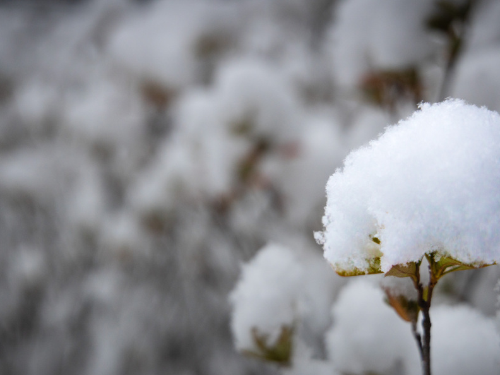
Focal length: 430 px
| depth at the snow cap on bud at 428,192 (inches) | 4 |
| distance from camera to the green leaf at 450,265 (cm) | 12 |
